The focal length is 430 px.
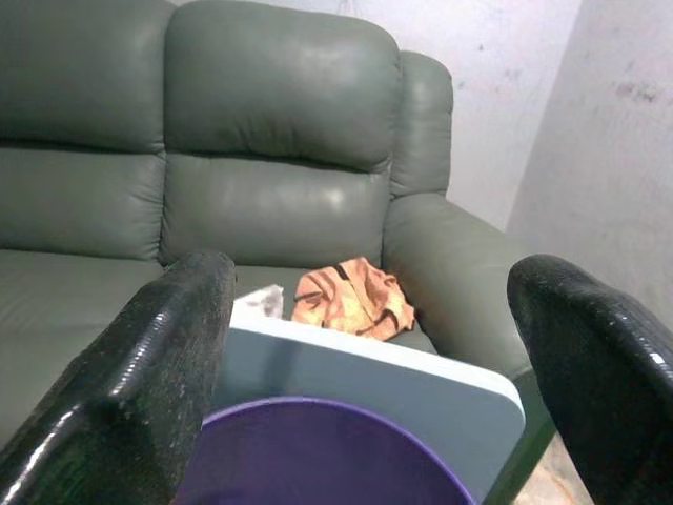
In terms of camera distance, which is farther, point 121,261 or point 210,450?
point 121,261

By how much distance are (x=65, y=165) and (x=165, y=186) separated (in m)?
0.210

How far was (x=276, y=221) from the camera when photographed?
37.57 inches

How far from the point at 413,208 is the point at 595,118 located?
551mm

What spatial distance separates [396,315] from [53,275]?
674 millimetres

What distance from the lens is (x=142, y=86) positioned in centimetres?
91.9

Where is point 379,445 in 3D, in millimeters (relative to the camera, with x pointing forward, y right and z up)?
(408, 42, -190)

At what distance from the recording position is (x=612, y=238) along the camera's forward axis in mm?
1002

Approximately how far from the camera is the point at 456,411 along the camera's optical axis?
411 mm

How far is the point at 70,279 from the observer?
834 millimetres

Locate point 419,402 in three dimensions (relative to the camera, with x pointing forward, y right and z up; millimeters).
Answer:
(415, 82, -151)

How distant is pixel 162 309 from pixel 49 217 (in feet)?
3.337

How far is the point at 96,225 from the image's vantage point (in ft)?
3.010

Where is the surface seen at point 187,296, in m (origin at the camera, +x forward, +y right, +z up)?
(0.074, -0.026, -0.009)

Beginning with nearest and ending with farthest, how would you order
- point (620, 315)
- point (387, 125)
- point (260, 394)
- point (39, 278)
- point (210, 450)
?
point (620, 315)
point (210, 450)
point (260, 394)
point (39, 278)
point (387, 125)

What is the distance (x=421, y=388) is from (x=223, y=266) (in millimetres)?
359

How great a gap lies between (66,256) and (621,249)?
1.231m

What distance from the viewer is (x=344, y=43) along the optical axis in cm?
96.2

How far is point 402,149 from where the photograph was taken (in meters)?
1.039

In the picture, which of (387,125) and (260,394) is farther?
(387,125)

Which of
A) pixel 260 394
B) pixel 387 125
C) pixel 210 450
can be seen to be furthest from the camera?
pixel 387 125

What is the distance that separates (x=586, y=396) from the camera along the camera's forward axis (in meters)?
0.073

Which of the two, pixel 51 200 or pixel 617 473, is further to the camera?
pixel 51 200
